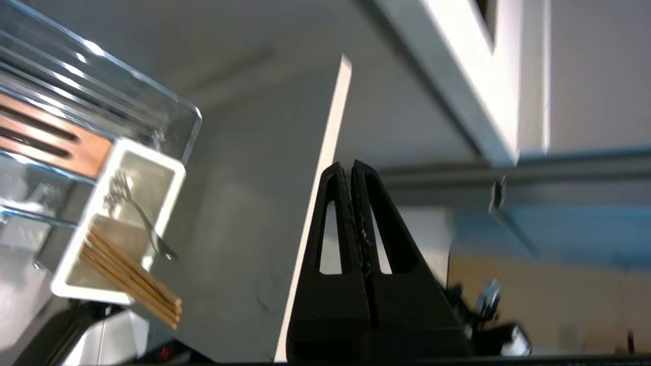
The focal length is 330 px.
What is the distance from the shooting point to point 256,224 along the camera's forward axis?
32.7 centimetres

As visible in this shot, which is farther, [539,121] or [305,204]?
[539,121]

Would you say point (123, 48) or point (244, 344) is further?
point (123, 48)

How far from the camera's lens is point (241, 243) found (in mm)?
331

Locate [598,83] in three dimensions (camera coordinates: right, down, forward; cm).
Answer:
(44.7, -17.0, 52.6)

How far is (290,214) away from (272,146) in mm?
94

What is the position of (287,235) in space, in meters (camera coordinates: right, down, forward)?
(-0.031, 0.042, 0.293)

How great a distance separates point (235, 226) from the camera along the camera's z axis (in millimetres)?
346

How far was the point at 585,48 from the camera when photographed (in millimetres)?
560

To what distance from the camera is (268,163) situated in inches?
13.90

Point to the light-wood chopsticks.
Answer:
[132, 280]

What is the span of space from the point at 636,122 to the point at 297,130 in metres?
0.507

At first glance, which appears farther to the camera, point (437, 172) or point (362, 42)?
point (437, 172)

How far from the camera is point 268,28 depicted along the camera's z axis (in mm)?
419

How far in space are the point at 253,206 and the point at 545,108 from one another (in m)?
0.533

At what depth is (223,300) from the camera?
12.49 inches

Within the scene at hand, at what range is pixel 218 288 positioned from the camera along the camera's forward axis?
0.329 metres

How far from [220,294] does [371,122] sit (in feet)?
1.315
